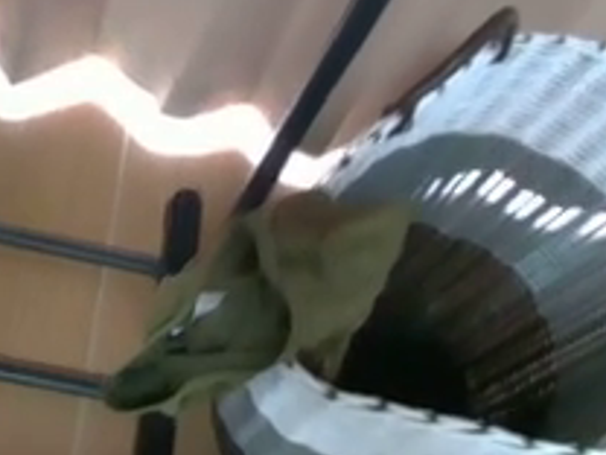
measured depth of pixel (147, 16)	1112 millimetres.
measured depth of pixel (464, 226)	1051 millimetres.
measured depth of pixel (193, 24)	1130 millimetres.
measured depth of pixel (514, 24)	761 millimetres.
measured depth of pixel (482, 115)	916 millimetres.
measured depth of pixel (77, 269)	1020 millimetres.
